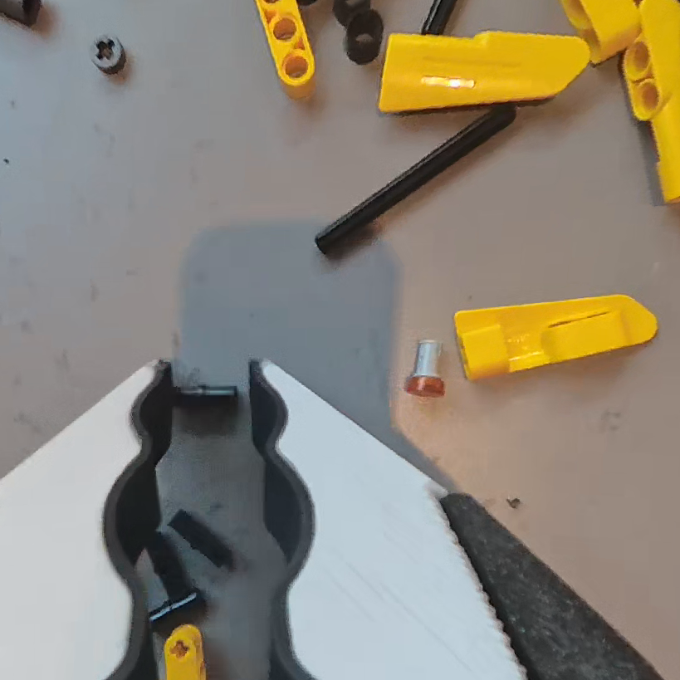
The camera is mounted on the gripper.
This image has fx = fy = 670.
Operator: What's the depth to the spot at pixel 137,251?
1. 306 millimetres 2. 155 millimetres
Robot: 2. 155 millimetres
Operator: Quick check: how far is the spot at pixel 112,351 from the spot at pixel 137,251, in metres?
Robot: 0.024 metres
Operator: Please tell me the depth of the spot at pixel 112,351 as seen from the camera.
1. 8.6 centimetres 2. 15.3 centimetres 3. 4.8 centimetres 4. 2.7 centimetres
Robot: 2. 15.3 centimetres
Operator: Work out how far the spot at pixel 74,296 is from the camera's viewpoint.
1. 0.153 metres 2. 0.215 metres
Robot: 1. 0.153 metres
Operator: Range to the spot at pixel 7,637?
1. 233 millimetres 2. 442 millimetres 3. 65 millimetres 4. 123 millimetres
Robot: 3. 65 millimetres
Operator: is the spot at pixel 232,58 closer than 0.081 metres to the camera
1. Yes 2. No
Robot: 2. No
